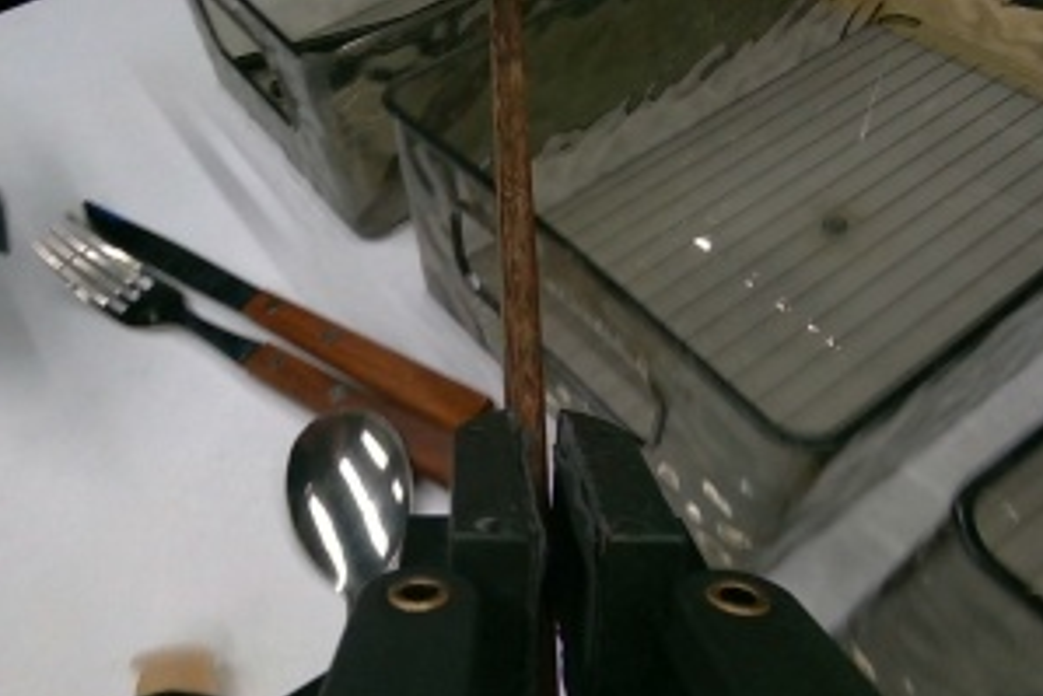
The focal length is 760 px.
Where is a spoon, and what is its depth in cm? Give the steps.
Pixel: (348, 484)
Opposite edges: (292, 507), (407, 507)
Apparent size = 407 - 292 = 115 px
Actual size ≈ 3.2 cm
Distance from the camera = focal length * actual size / apparent size = 760 * 3.2 / 115 = 21.1 cm
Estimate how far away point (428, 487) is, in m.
0.225
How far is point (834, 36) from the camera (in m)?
0.327
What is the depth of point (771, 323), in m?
0.246
